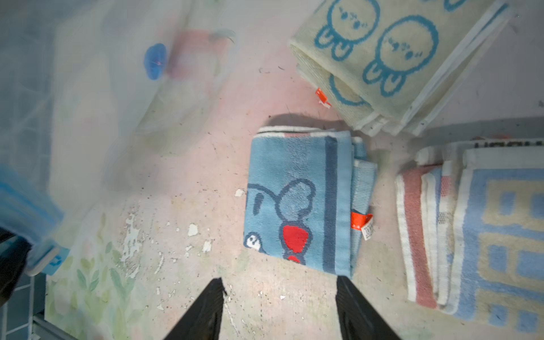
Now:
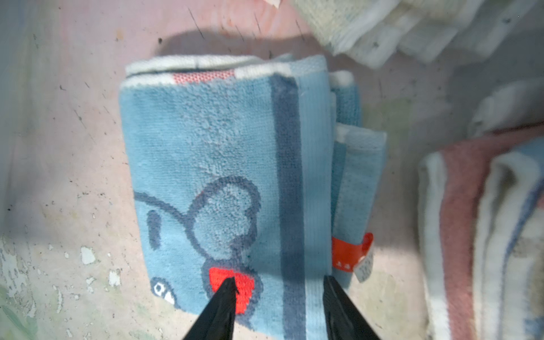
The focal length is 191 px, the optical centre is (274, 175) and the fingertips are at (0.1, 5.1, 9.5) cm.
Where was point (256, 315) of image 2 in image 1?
[308, 252]
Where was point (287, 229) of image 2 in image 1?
[328, 206]
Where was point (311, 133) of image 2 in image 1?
[342, 161]
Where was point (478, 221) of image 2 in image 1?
[421, 205]
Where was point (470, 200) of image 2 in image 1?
[417, 196]
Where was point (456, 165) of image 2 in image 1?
[408, 179]
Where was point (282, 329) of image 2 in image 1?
[322, 260]
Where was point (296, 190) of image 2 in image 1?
[334, 186]
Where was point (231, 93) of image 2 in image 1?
[308, 142]
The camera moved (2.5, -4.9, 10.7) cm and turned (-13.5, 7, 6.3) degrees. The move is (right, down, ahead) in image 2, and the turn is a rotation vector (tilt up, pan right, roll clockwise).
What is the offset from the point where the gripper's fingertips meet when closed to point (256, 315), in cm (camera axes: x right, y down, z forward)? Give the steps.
Match in image 1: (308, 252)
Lens distortion: small
Corrected for the turn = (308, 252) rotated by (13.5, -7, -6.3) degrees = (288, 200)
Parallax in y = 200 - 315 = -115 px
Pixels from centre = 200 - 175 = 25 px
Depth = (focal length * move down - pixels from centre * move ahead) / parallax = (191 * (-4.9) - 25 * 10.7) / (-115) = (-935.9 - 267.5) / (-115) = -1203.4 / (-115) = 10.5 cm
Right of the camera ~ -1.0 cm
Down from the camera ~ 7.2 cm
Offset = (right, down, depth) - fingertips = (-1.0, 7.2, 10.5) - (0.1, 5.1, 9.5) = (-1.1, 2.1, 1.0) cm
Would closing now pinch that exact spot? no
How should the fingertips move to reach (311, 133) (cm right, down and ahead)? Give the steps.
Match in image 1: (342, 161)
Lens distortion: small, but non-square pixels can throw off triangulation
Estimated depth ~ 7.9 cm
Right of the camera = (x - centre x) * depth / focal length = (311 - 274) * 7.9 / 191 = 1.5 cm
Down from the camera = (y - centre y) * depth / focal length = (133 - 175) * 7.9 / 191 = -1.7 cm
Offset = (right, down, depth) - fingertips = (1.5, -1.7, 7.9) - (0.1, 5.1, 9.5) = (1.4, -6.8, -1.6) cm
Would closing now pinch that exact spot? no
